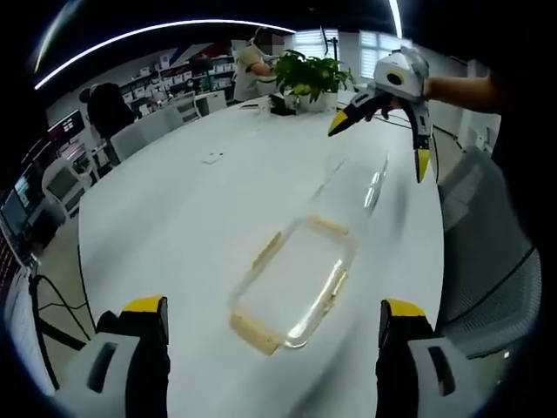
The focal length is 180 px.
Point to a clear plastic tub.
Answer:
[359,185]

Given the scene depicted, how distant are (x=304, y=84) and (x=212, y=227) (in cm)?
73.3

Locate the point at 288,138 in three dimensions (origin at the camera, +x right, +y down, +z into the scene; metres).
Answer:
(0.040, -0.244, 0.549)

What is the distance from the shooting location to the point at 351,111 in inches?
9.50

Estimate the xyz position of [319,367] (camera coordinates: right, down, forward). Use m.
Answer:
(0.048, 0.164, 0.144)

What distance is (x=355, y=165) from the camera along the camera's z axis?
0.414 meters

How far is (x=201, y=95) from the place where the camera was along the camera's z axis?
8.756 feet

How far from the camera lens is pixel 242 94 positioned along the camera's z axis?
1373 millimetres

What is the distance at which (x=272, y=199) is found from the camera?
33.9 centimetres

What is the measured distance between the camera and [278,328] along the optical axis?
7.18 inches

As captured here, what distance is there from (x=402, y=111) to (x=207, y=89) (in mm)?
4000

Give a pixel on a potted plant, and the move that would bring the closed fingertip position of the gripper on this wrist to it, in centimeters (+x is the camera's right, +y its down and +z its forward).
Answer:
[310,75], offset (15.6, -67.0, 51.1)

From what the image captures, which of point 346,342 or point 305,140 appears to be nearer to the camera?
point 346,342

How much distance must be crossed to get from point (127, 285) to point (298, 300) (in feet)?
0.923

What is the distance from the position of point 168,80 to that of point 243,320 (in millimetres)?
5729

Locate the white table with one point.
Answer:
(174, 218)

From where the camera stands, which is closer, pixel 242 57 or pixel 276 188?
pixel 276 188

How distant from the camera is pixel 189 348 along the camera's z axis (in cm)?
16.2

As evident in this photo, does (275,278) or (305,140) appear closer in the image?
(275,278)

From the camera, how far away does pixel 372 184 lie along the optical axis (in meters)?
0.356
